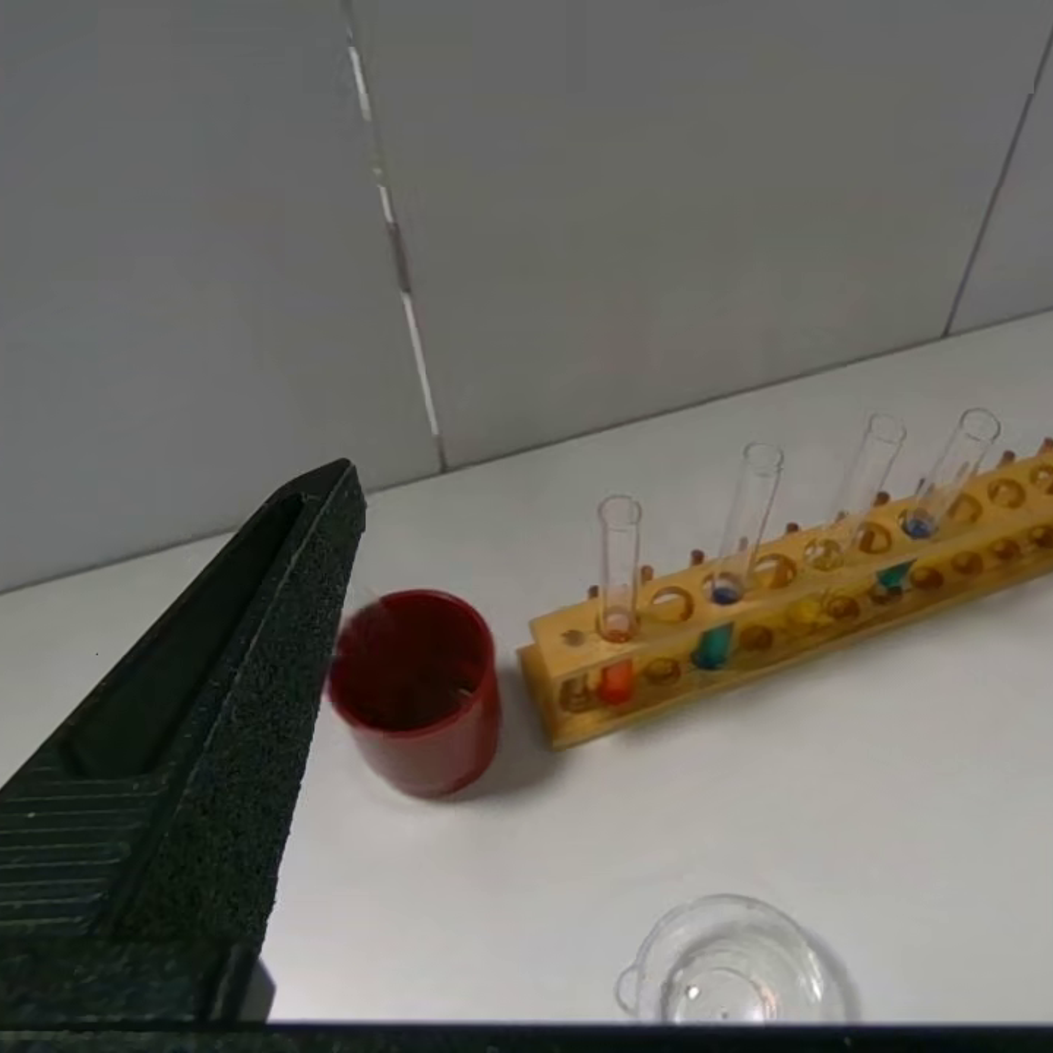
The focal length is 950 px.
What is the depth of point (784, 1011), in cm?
44.2
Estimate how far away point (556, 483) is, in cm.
64.2
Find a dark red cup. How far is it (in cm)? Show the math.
Pixel: (413, 689)
Edge pixels: (403, 591), (423, 797)
Apparent span = sqrt((423 - 403)^2 + (797 - 591)^2) = 207 px
Real span ≈ 10.6 cm
Distance = focal length * real span / apparent span = 950 * 10.6 / 207 = 48.6 cm
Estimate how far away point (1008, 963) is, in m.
0.455
